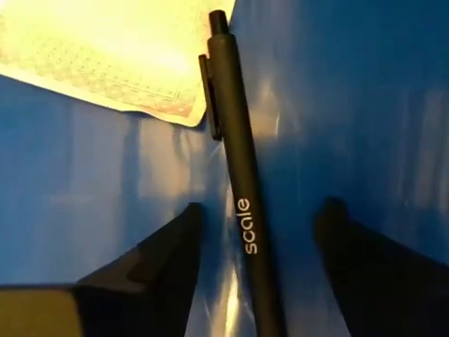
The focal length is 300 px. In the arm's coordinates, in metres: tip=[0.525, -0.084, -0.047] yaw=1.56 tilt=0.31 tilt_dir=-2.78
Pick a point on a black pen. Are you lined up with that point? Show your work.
Black pen: at (241, 177)
Where the gripper would land: (262, 220)
Error right in the image ≈ -0.007 m
Error up in the image ≈ 0.016 m
Image right, in the arm's axes = (cos(yaw), sin(yaw)) = (cos(1.56), sin(1.56)) = (0.011, 1.000)
Image up, in the arm's axes = (-sin(yaw), cos(yaw)) = (-1.000, 0.011)
Move = error right × image right + error up × image up = -0.007 × (0.011, 1.000) + 0.016 × (-1.000, 0.011) = (-0.016, -0.007) m
Target = tip + move = (0.525, -0.084) + (-0.016, -0.007) = (0.509, -0.091) m
Length of the move = √((-0.016)² + (-0.007)²) = 0.017 m
Lined up (within 0.02 m)? 0.017 < 0.02, so yes
